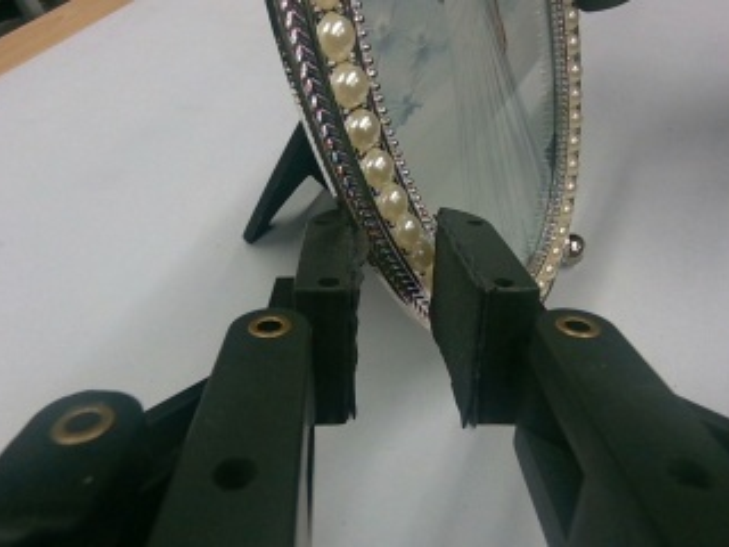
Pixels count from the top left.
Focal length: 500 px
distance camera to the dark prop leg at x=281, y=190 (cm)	19.1
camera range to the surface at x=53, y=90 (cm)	29.7
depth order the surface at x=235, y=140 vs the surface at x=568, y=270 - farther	surface at x=235, y=140
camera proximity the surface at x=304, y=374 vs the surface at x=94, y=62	surface at x=304, y=374
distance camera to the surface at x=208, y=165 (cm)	24.4
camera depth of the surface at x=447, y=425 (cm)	15.6
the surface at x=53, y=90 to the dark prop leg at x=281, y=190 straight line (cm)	20.5
